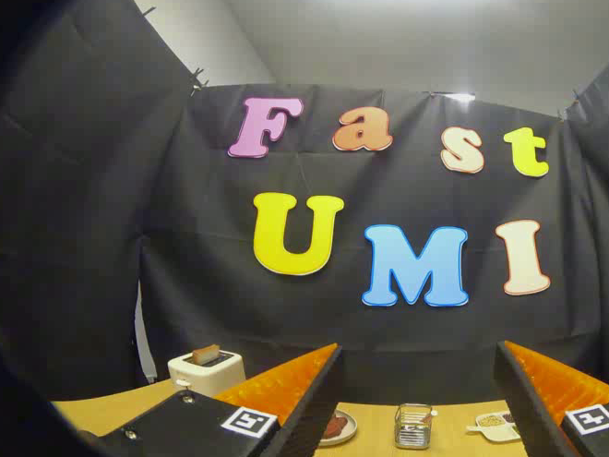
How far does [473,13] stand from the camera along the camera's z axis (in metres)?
1.516

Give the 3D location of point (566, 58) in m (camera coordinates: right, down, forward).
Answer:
(1.937, -1.714, 1.404)

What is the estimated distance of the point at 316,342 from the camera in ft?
2.818

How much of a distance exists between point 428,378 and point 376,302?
300 mm

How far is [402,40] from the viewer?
2.100m

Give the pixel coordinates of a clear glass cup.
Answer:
(411, 426)

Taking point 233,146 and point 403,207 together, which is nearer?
point 403,207

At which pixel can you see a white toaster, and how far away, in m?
(205, 371), 0.596 m

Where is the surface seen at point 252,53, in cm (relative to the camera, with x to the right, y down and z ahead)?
(-78.2, -208.6, 274.7)

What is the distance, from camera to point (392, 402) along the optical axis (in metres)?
0.718

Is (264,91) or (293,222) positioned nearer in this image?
(293,222)

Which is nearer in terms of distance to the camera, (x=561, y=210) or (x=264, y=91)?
(x=561, y=210)

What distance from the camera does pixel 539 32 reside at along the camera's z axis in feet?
4.415

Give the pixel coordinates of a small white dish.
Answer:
[496, 426]

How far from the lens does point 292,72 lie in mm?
3008

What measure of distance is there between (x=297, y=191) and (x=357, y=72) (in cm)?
236.5

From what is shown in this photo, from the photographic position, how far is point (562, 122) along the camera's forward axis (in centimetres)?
77.3

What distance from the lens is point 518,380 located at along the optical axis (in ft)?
0.277

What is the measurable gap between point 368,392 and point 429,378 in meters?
0.186

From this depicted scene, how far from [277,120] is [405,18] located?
181.3cm

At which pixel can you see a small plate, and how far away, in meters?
[339,428], 0.520 meters
